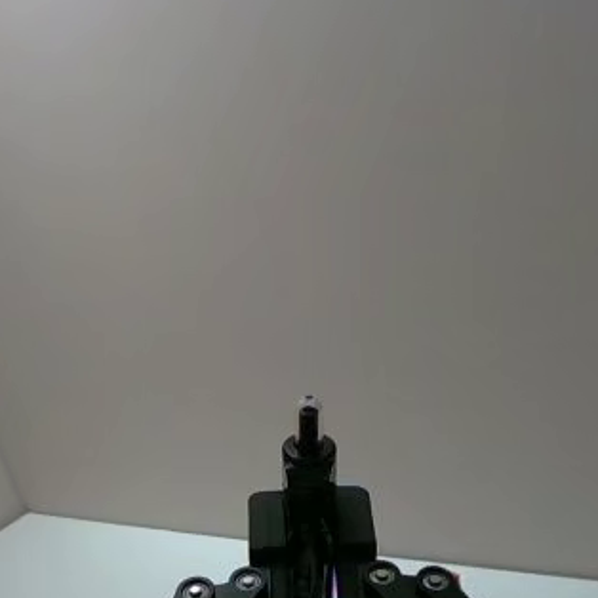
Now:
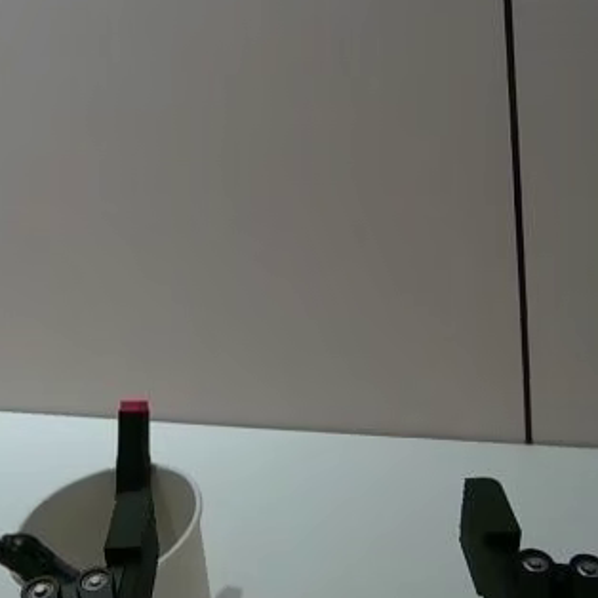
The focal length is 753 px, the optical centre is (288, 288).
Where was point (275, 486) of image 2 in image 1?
out of view
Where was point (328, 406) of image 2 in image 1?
out of view
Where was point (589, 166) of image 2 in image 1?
out of view
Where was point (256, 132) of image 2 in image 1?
[518, 273]
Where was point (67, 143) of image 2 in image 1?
[336, 296]
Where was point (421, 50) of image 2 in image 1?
out of view
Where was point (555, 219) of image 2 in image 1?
out of view
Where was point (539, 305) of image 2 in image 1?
out of view
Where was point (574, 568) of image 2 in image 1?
on the gripper
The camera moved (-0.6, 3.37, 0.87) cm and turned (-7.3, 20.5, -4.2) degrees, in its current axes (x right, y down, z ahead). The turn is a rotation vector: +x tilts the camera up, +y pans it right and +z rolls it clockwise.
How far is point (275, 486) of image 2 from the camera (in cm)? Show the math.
In image 1: out of view, so can't triangulate
Depth ≈ 53.2 cm
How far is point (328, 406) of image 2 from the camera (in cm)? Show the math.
In image 1: out of view, so can't triangulate
Depth ≈ 57.3 cm
